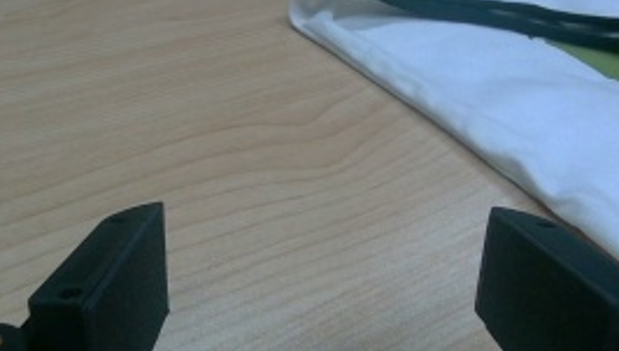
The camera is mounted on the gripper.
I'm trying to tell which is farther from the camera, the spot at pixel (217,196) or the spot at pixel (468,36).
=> That's the spot at pixel (468,36).
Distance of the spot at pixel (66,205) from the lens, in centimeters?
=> I'd estimate 16.3 cm.
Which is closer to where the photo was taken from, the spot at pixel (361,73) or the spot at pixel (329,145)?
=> The spot at pixel (329,145) is nearer the lens.
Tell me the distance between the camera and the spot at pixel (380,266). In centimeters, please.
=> It's 14.8 cm away.
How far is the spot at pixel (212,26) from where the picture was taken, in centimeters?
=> About 25.4 cm.
